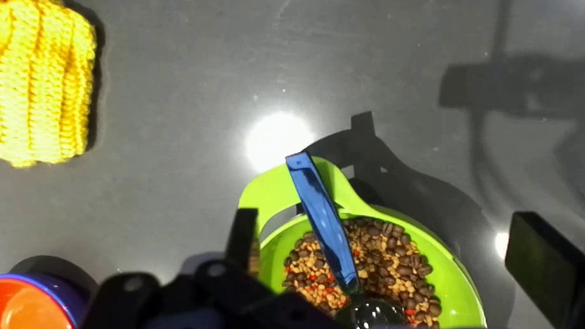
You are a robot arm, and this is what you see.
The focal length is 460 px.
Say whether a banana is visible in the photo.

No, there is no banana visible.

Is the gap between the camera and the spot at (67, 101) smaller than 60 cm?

yep

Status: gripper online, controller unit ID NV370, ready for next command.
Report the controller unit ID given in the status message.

The controller unit ID is NV370.

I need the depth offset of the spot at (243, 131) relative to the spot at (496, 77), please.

about 5.6 cm

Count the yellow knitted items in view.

There is one yellow knitted item.

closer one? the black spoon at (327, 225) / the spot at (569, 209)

the black spoon at (327, 225)

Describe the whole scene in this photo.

A bright green bowl holding dark beans and smaller tan and red pieces sits on a shiny grey surface, with a utensil that has a glossy blue handle resting in it. A yellow knitted item lies at the upper left, and part of an orange and blue round container shows at the lower left. Dark gripper parts are visible at the bottom and right edges.

